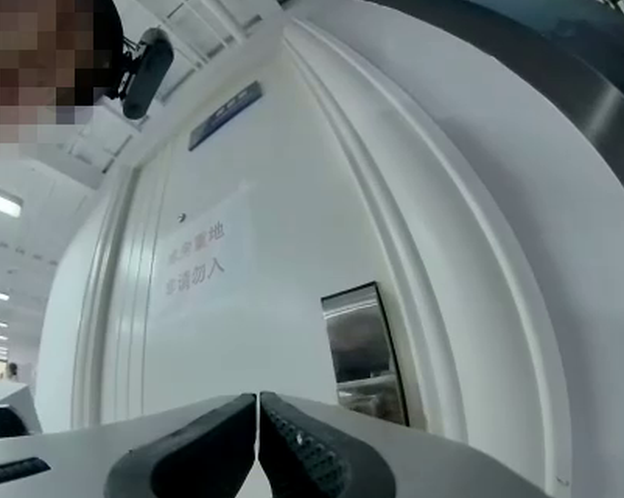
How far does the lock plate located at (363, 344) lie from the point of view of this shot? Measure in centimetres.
24.5 cm
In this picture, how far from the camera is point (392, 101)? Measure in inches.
12.0 in
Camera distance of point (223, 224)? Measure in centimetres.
43.2 cm
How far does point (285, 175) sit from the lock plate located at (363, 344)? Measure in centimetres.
30.5 cm
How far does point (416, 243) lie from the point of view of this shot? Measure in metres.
0.235 m
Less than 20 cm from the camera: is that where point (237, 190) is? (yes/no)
no
